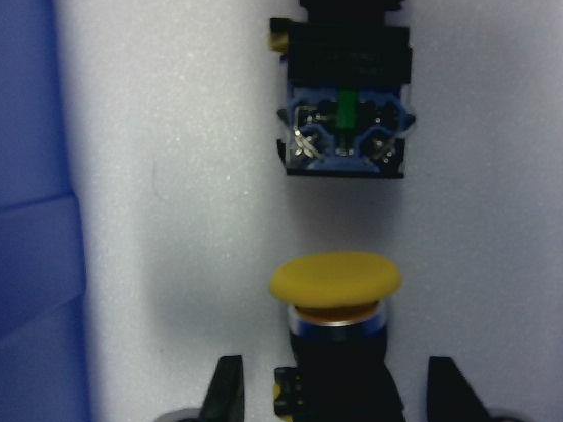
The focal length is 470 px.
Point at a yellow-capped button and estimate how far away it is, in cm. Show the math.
Location: (335, 279)
Edge pixels: (270, 280), (400, 280)
Size in the image = 400 - 270 = 130 px
True size ≈ 4.2 cm
Distance = focal length * true size / size in the image = 470 * 4.2 / 130 = 15.2 cm
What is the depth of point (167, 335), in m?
0.162
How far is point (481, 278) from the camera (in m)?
0.163
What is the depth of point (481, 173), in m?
0.158
